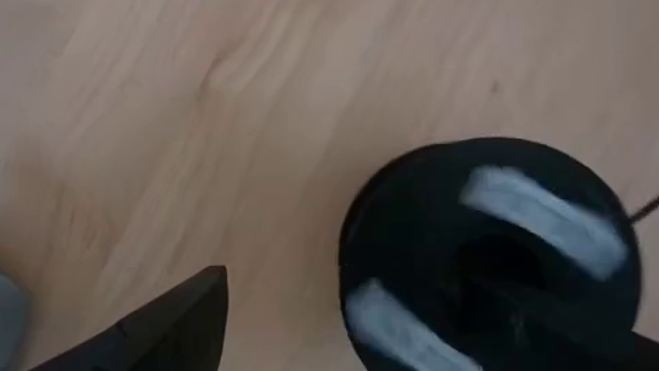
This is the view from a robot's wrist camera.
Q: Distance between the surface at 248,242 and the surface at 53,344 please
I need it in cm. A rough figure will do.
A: 7
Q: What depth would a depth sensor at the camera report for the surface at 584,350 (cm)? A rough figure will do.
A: 7
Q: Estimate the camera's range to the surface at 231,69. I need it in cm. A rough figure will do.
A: 14
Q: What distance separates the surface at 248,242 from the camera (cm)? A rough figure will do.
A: 14
